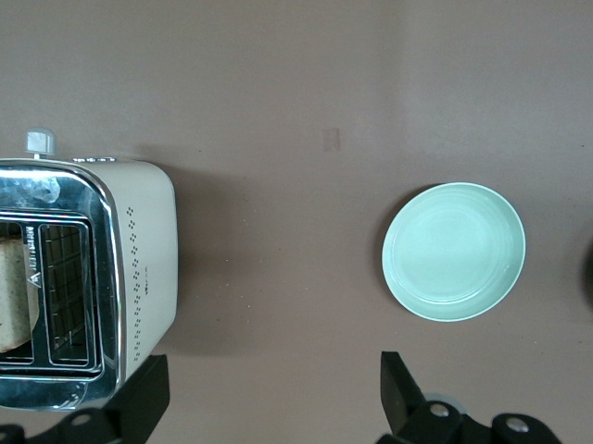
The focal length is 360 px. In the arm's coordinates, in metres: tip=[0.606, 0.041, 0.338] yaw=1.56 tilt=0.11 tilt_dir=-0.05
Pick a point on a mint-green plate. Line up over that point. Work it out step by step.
Mint-green plate: at (454, 247)
Spot straight below the gripper: (293, 220)
Offset right in the image: about 0.227 m
Offset up in the image: about -0.044 m
Image right, in the arm's axes = (cos(yaw), sin(yaw)) = (cos(1.56), sin(1.56)) = (0.011, 1.000)
Image up, in the arm's axes = (-sin(yaw), cos(yaw)) = (-1.000, 0.011)
Move = offset right * image right + offset up * image up = 0.227 * (0.011, 1.000) + (-0.044) * (-1.000, 0.011) = (0.046, 0.227) m
Target = tip + move = (0.606, 0.041) + (0.046, 0.227) = (0.652, 0.268) m
Distance to move = sqrt(0.046^2 + 0.227^2) = 0.232 m
Lined up already (within 0.02 m)? 0.232 >= 0.02, so no
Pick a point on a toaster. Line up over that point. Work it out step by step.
Toaster: at (89, 222)
Spot straight below the gripper: (293, 220)
Offset right in the image: about -0.176 m
Offset up in the image: about 0.037 m
Image right, in the arm's axes = (cos(yaw), sin(yaw)) = (cos(1.56), sin(1.56)) = (0.011, 1.000)
Image up, in the arm's axes = (-sin(yaw), cos(yaw)) = (-1.000, 0.011)
Move = offset right * image right + offset up * image up = -0.176 * (0.011, 1.000) + 0.037 * (-1.000, 0.011) = (-0.039, -0.176) m
Target = tip + move = (0.606, 0.041) + (-0.039, -0.176) = (0.567, -0.135) m
Distance to move = sqrt((-0.039)^2 + (-0.176)^2) = 0.180 m
Lined up already (within 0.02 m)? 0.180 >= 0.02, so no
